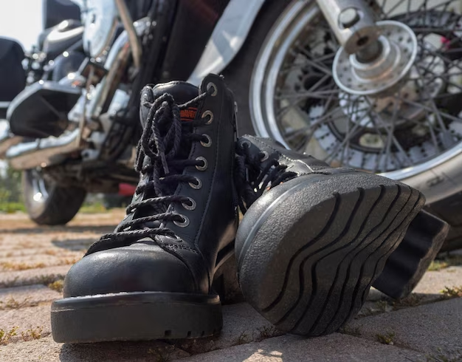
State how much farther from the camera the spot at (x=368, y=43) is than the black leather boot near (x=162, y=227). (in cm)

Along the optical axis, the spot at (x=368, y=43) is offset behind the black leather boot near (x=162, y=227) by 24.3 centimetres.

State how much farther from the camera the spot at (x=164, y=120) is than the boot toe cap near (x=128, y=272). (in cm)

Along the optical axis, the spot at (x=164, y=120) is offset behind the boot toe cap near (x=128, y=272) by 10.1 centimetres.

State how much farther from the camera the spot at (x=186, y=160) is than the spot at (x=146, y=267). (in cm)

Along the optical axis, the spot at (x=186, y=160) is offset behind the spot at (x=146, y=267) by 9.0 centimetres.

Estimate depth: the boot sole near (x=322, y=248). (in cm)

The boot sole near (x=322, y=248) is at a depth of 43.8 centimetres.

What distance separates the boot sole near (x=322, y=248) from the boot toe cap near (x=128, y=272) in cm?

As the crow flies, the boot sole near (x=322, y=248) to the boot toe cap near (x=128, y=272) is 12.4 centimetres.

What distance separates the spot at (x=186, y=160) from the black leather boot near (x=162, y=227) in cm?

The distance from the spot at (x=186, y=160) to the black leather boot near (x=162, y=227) is 7.0 centimetres.

